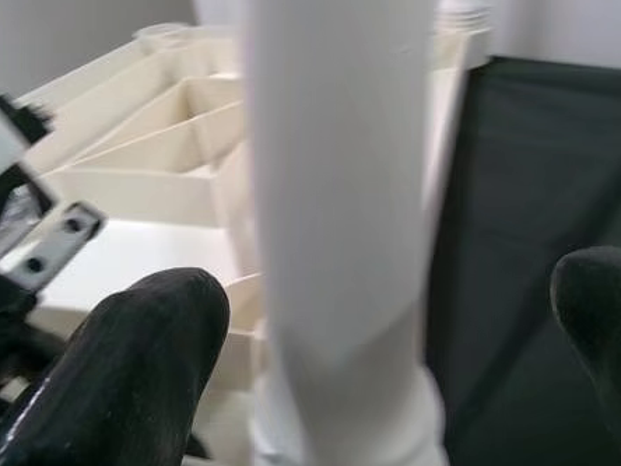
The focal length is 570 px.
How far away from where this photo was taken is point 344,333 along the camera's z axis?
4.55 inches

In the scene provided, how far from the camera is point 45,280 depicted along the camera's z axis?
0.164 meters

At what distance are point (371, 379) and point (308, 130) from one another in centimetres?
5.6

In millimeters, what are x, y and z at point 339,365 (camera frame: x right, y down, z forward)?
(6, 28, 119)

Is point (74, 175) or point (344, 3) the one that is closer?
point (344, 3)

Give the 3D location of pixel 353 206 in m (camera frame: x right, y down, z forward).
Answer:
(0.008, -0.005, 0.105)

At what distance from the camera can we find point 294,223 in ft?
0.356

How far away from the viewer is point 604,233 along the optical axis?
0.293 meters

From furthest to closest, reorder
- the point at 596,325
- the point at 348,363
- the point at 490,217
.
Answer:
the point at 490,217 → the point at 348,363 → the point at 596,325

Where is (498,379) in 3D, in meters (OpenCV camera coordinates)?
(0.073, 0.057, 0.214)

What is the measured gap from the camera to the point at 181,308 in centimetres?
8.1

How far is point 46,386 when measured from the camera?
0.205 ft

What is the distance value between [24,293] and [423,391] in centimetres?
10.8

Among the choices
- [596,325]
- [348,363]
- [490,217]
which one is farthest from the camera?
[490,217]

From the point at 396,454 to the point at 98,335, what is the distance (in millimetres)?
85

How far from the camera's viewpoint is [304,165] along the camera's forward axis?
103mm

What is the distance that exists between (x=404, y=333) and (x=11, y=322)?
10.4cm

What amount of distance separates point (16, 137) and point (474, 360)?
179mm

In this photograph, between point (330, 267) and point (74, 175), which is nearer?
point (330, 267)

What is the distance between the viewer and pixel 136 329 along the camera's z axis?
7.1cm

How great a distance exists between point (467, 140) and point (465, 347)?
0.217 metres

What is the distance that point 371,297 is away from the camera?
0.113 meters

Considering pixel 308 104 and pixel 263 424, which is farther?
pixel 263 424
